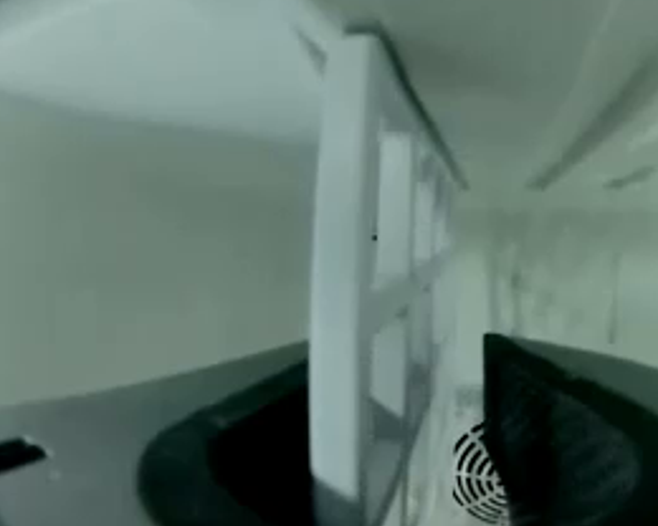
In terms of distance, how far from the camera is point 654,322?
0.190 m

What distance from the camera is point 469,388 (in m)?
0.237

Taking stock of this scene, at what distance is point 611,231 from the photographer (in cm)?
19.9

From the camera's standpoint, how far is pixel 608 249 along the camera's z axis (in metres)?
0.200

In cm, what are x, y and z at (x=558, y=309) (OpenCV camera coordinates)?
(13.9, 3.5, 21.5)

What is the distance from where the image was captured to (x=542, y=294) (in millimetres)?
219

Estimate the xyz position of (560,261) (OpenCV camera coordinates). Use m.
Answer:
(0.142, 0.005, 0.213)

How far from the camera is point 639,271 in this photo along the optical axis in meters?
0.192

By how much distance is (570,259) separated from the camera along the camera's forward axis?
0.690ft

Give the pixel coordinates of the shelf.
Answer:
[370, 373]

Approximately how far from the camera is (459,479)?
24.0 centimetres
